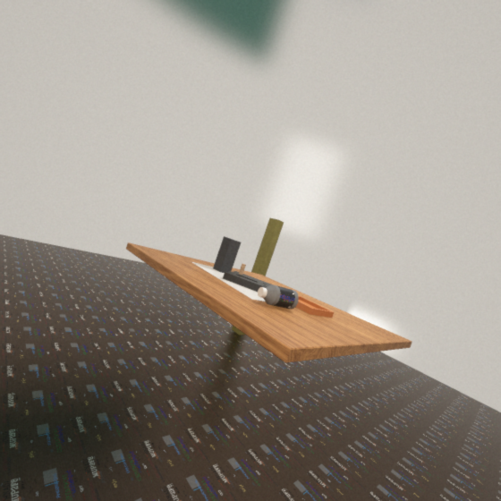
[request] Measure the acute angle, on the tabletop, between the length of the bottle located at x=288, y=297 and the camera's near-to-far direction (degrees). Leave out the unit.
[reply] 60
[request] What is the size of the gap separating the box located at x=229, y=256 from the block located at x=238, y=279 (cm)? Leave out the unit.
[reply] 4.0
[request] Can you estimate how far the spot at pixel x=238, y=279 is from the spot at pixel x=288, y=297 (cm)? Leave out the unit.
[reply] 24.5
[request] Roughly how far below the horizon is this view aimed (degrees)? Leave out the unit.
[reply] 1
